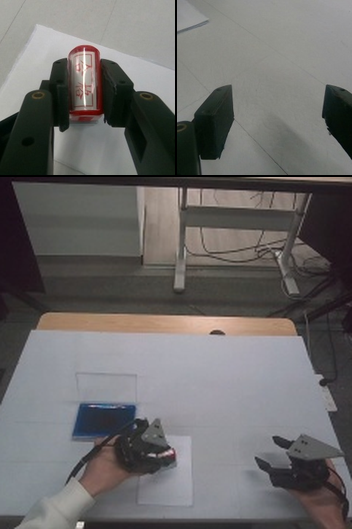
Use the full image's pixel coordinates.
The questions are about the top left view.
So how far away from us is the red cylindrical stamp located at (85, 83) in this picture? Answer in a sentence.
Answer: Along the camera's viewing axis, the red cylindrical stamp located at (85, 83) is 0.100 m out.
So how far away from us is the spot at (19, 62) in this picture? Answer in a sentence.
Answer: Along the camera's viewing axis, the spot at (19, 62) is 0.139 m out.
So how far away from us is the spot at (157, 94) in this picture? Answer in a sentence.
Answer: Along the camera's viewing axis, the spot at (157, 94) is 0.146 m out.
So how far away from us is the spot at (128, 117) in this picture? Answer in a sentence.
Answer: Along the camera's viewing axis, the spot at (128, 117) is 0.087 m out.
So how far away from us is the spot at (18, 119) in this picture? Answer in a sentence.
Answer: Along the camera's viewing axis, the spot at (18, 119) is 0.060 m out.
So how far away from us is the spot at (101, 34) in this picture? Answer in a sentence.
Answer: Along the camera's viewing axis, the spot at (101, 34) is 0.161 m out.
